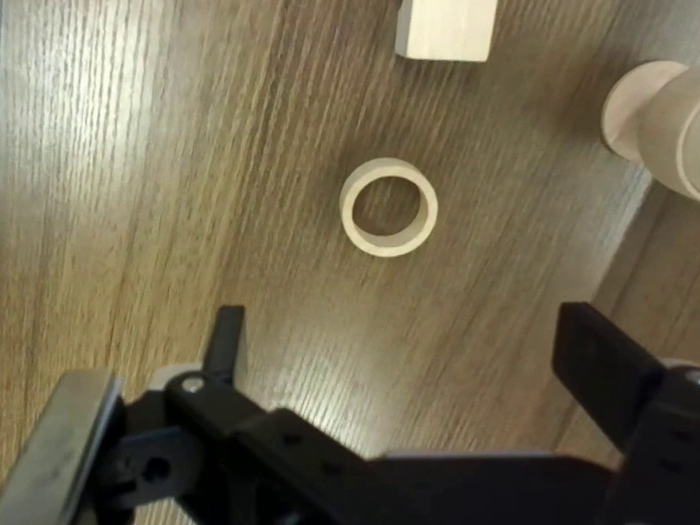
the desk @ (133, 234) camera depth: 251 mm
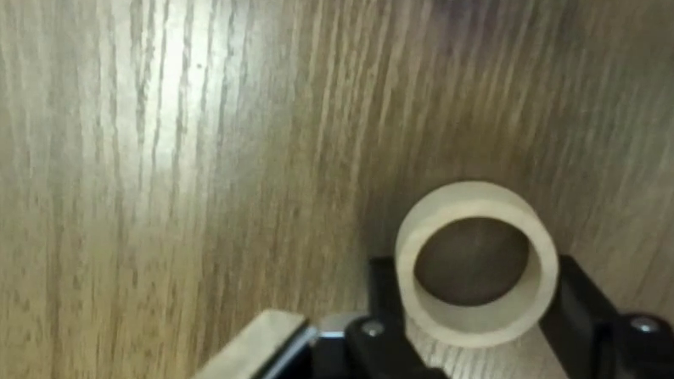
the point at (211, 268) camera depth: 175 mm
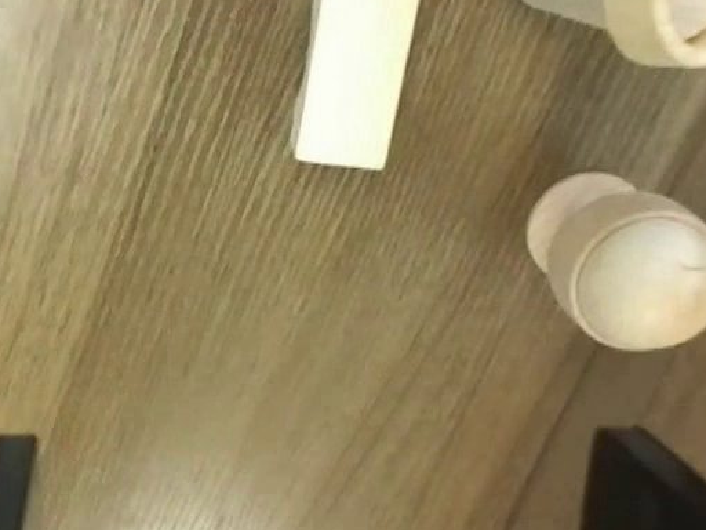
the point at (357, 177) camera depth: 373 mm
